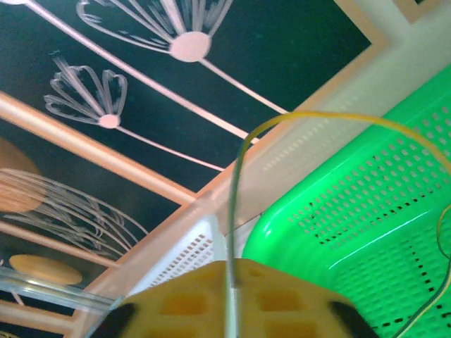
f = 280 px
- Please find the distance between the green basket at [351, 230] and the gripper's fingertips. Answer in centimeters.
- about 22.8 centimetres
